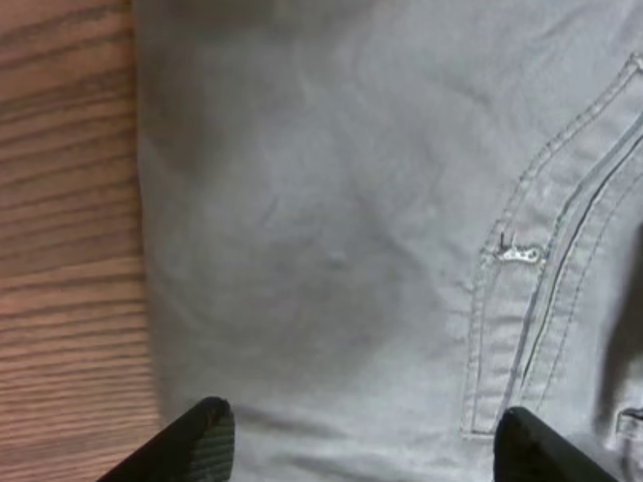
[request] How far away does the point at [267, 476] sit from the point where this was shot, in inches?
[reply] It's about 9.3 inches away.
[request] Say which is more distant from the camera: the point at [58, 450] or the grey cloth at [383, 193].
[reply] That's the point at [58, 450].
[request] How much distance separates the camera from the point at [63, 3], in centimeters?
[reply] That's 15.1 centimeters.
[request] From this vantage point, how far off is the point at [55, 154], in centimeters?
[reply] Somewhere near 16.8 centimeters.
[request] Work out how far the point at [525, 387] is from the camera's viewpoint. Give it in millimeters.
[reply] Roughly 232 millimeters.
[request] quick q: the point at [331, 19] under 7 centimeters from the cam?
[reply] no
